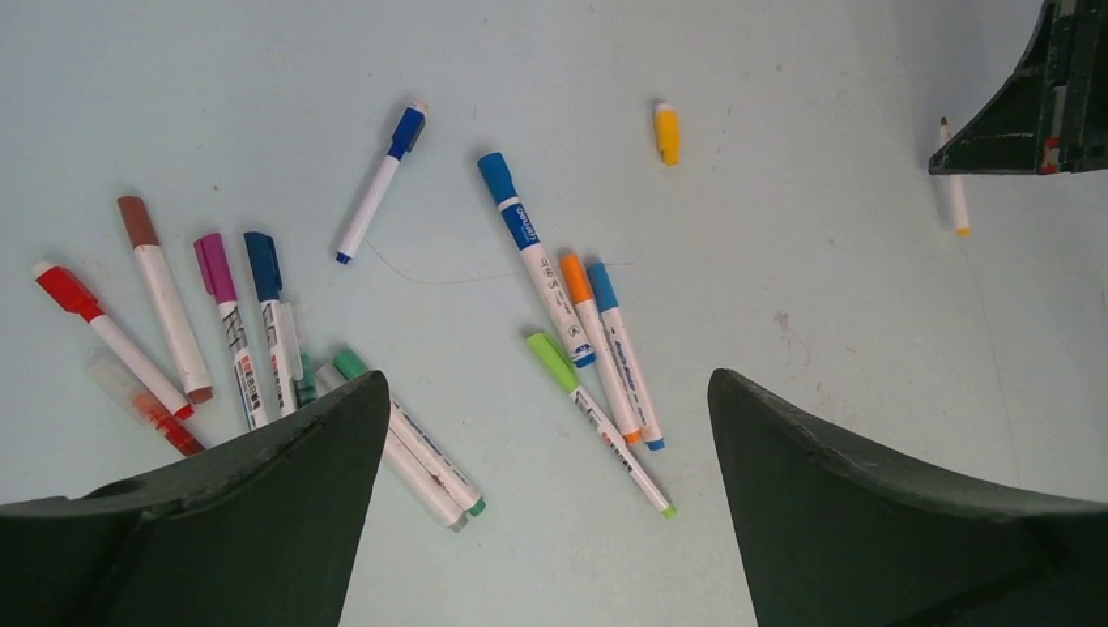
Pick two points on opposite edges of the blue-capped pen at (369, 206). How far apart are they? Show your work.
True span ≈ 11.1 cm
Edge pixels: (341, 263), (421, 103)
Span in the image = √((421 - 341)² + (263 - 103)²) = 179 px
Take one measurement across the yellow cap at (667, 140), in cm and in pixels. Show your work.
True span ≈ 4.1 cm
Edge pixels: (664, 103), (670, 164)
Span in the image = √((670 - 664)² + (164 - 103)²) = 61 px
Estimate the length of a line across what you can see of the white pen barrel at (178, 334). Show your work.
True span ≈ 8.6 cm
Edge pixels: (145, 246), (200, 390)
Span in the image = √((200 - 145)² + (390 - 246)²) = 154 px
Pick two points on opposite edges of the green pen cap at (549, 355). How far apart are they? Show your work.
True span ≈ 4.1 cm
Edge pixels: (534, 335), (575, 387)
Span in the image = √((575 - 534)² + (387 - 335)²) = 66 px
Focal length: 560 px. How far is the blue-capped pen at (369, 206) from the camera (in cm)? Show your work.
Depth = focal length × true span / span in the image = 560 × 11.1 / 179 = 34.7 cm
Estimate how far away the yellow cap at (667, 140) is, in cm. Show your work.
Depth = focal length × true span / span in the image = 560 × 4.1 / 61 = 37.6 cm
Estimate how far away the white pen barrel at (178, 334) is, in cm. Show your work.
Depth = focal length × true span / span in the image = 560 × 8.6 / 154 = 31.3 cm
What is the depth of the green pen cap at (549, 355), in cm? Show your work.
Depth = focal length × true span / span in the image = 560 × 4.1 / 66 = 34.8 cm
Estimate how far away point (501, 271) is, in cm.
35.2
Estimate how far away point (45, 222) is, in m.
0.31
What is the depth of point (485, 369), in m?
0.34
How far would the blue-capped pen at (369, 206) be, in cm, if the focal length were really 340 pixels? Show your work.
Depth = focal length × true span / span in the image = 340 × 11.1 / 179 = 21.1 cm
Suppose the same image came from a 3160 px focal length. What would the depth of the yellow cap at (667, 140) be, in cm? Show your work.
Depth = focal length × true span / span in the image = 3160 × 4.1 / 61 = 212.4 cm
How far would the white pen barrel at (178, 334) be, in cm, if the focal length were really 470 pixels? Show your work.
Depth = focal length × true span / span in the image = 470 × 8.6 / 154 = 26.2 cm
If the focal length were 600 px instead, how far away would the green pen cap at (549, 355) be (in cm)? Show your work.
Depth = focal length × true span / span in the image = 600 × 4.1 / 66 = 37.3 cm
